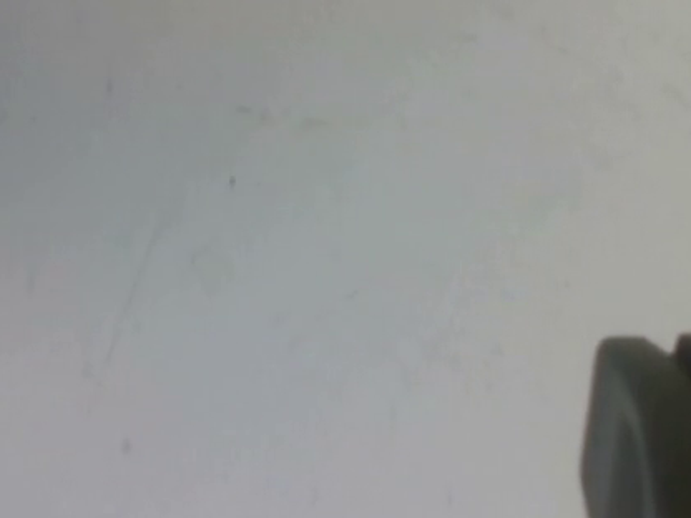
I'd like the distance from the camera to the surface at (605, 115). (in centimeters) roughly 34.1 cm
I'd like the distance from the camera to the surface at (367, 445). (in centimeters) roughly 33.8 cm
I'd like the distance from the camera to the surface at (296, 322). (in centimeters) roughly 33.9 cm
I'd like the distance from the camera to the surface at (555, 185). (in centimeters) roughly 34.0 cm
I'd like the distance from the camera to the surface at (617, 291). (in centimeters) roughly 33.9 cm
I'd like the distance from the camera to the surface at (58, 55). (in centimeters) roughly 34.2 cm
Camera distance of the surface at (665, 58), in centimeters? roughly 34.1 cm
